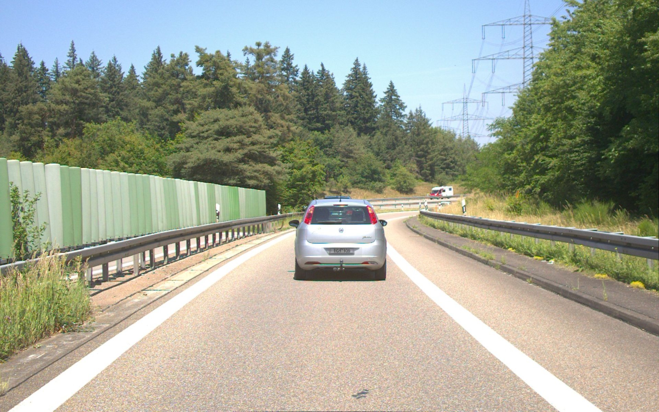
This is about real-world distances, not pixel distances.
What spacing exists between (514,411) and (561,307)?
8.19 metres

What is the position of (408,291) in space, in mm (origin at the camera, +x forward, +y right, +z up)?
(18850, 1296, -1431)

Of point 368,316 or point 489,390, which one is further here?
point 368,316

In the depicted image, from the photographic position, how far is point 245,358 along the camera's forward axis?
10920 millimetres

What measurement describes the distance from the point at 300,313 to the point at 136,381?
5.96 metres

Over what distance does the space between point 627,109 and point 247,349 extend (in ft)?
122

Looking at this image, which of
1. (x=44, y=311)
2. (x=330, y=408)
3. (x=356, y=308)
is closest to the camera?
(x=330, y=408)

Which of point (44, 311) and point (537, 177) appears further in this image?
point (537, 177)

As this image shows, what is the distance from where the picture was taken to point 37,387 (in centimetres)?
915

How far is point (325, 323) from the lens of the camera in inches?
550

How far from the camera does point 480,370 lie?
10.3 meters

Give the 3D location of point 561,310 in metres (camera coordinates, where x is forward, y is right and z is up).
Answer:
(15.97, 3.17, -1.46)

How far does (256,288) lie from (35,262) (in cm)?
683

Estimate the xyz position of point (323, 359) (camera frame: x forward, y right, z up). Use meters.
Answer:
(11.01, -0.04, -1.46)

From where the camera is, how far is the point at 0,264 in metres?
13.2

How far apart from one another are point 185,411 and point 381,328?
18.3 ft

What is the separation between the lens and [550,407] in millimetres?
8553

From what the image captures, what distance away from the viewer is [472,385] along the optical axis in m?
9.50

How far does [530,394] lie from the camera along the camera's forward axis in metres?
9.02

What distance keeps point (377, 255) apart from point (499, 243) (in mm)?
13814

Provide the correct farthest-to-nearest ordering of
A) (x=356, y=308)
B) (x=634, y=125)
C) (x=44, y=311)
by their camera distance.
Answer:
(x=634, y=125), (x=356, y=308), (x=44, y=311)

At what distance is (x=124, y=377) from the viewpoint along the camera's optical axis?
9.75m
